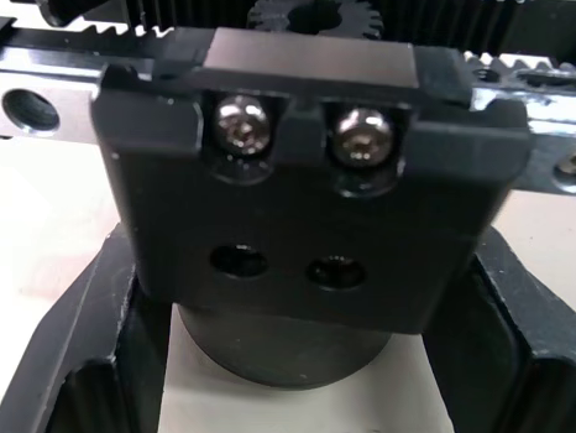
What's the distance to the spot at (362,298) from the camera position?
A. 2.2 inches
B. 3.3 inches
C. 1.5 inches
A. 2.2 inches
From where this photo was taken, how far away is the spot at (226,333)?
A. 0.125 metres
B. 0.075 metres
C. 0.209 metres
B. 0.075 metres
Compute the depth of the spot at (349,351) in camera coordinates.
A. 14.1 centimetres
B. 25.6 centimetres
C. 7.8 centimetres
C. 7.8 centimetres
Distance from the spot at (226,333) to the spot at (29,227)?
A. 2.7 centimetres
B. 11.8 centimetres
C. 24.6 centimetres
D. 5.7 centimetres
D. 5.7 centimetres
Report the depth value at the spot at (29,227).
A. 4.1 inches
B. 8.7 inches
A. 4.1 inches
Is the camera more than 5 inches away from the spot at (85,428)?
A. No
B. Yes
A. No
